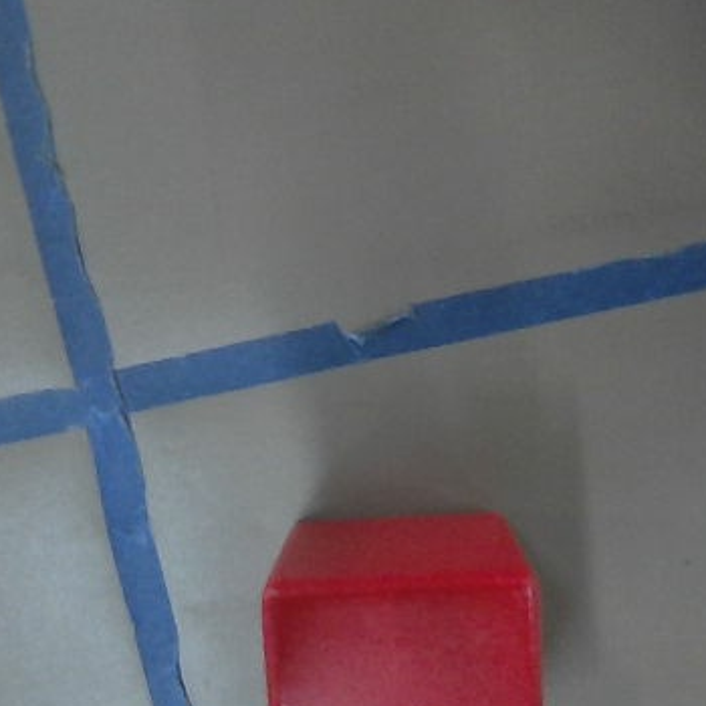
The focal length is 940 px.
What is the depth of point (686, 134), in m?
0.196
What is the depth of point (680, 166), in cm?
19.7
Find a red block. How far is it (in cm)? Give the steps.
Location: (400, 620)
Edge pixels: (269, 681), (539, 669)
Size in the image = sqrt((539 - 269)^2 + (681 - 669)^2) = 270 px
True size: about 4.8 cm
Distance = focal length * true size / size in the image = 940 * 4.8 / 270 = 16.7 cm
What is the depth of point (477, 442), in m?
0.209
